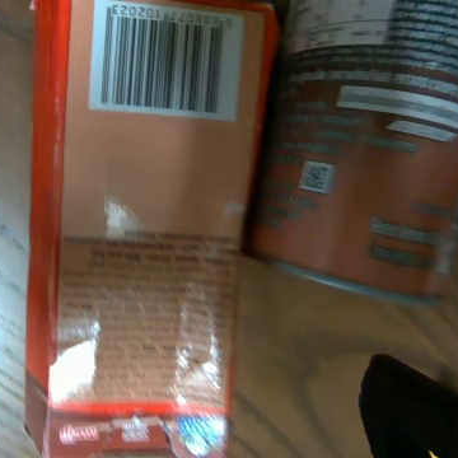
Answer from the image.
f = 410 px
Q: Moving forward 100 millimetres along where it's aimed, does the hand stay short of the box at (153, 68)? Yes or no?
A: no
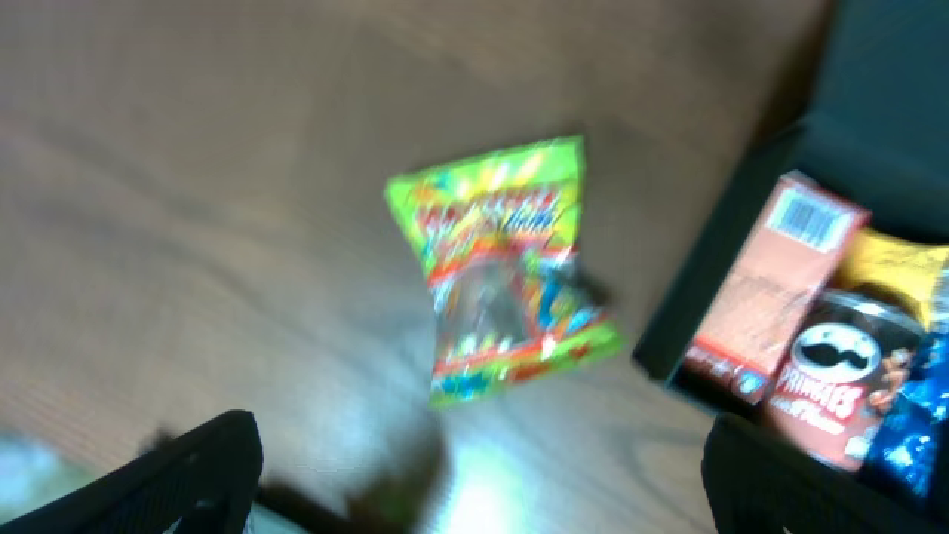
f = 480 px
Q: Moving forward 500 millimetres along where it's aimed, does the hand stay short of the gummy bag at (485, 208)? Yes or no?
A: no
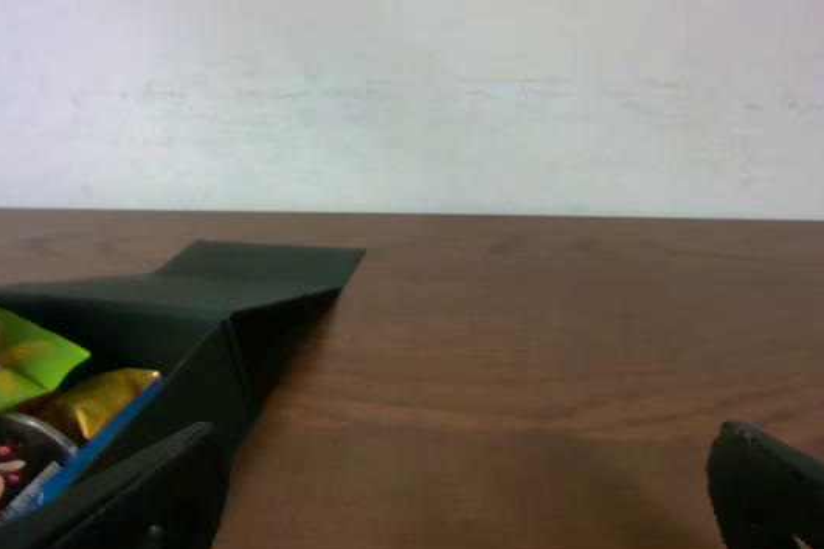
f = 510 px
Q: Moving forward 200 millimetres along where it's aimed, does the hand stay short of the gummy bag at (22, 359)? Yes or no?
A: no
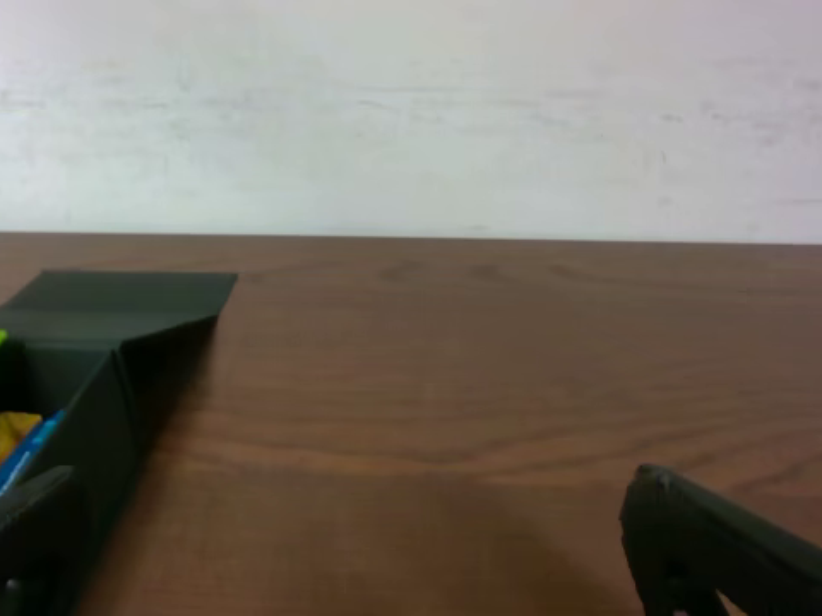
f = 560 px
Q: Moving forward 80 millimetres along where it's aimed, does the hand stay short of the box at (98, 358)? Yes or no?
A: yes
